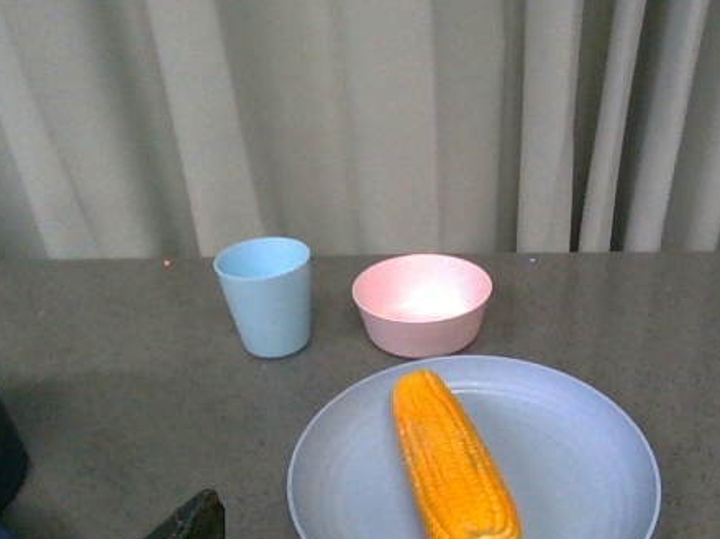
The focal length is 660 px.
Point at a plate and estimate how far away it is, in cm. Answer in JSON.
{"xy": [574, 457], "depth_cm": 43.7}
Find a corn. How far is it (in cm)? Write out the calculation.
Position in the image: (464, 505)
Edges: (413, 484), (491, 458)
Size in pixels = sqrt((491 - 413)^2 + (484 - 458)^2) = 82 px
Real size ≈ 4.7 cm
Depth = focal length * real size / size in pixels = 660 * 4.7 / 82 = 37.8 cm
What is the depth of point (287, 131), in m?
0.675
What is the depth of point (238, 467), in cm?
44.7
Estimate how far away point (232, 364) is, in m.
0.554
